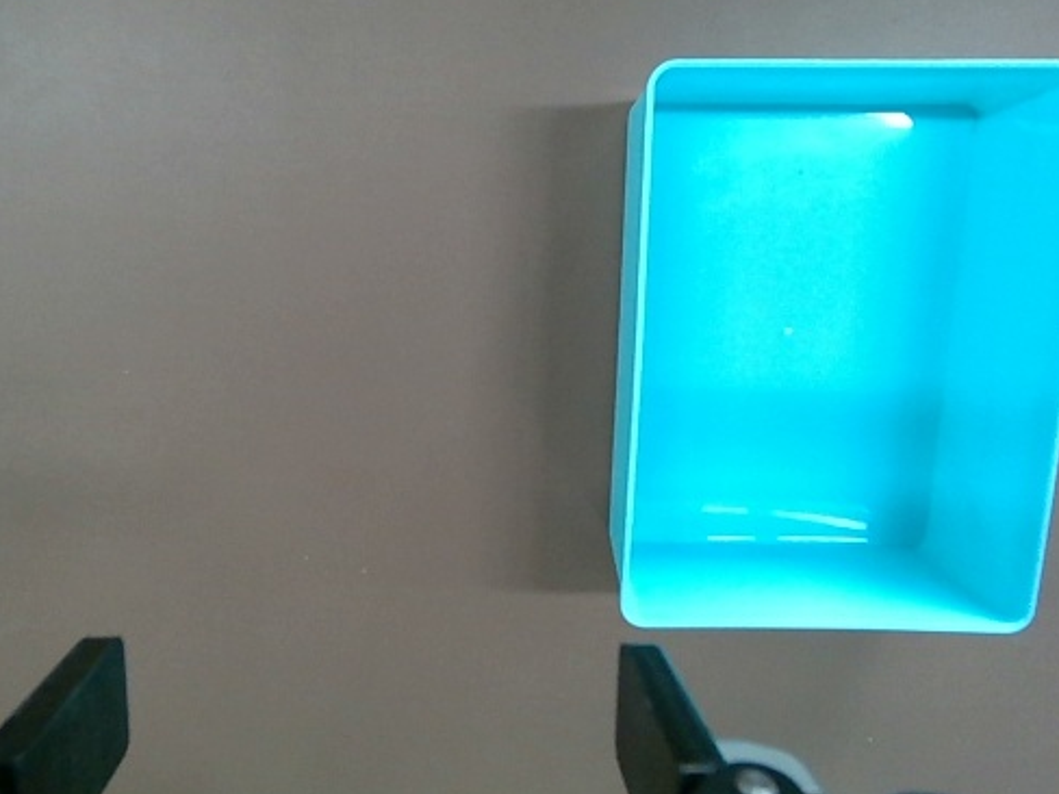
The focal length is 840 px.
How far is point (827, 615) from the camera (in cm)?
49.6
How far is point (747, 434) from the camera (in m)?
0.573
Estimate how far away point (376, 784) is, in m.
0.632
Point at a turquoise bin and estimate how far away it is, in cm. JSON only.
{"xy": [856, 235], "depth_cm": 54.4}
